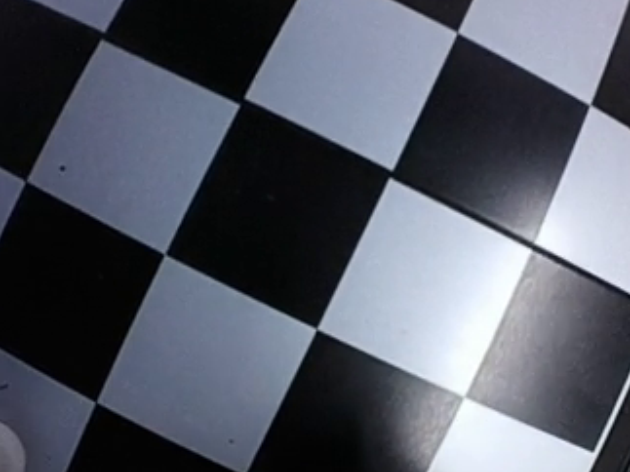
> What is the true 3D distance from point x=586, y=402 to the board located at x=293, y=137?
about 3.1 inches
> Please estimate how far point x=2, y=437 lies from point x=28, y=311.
about 1.0 inches
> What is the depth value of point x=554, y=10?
about 5.3 inches
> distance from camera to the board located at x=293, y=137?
about 5.1 inches
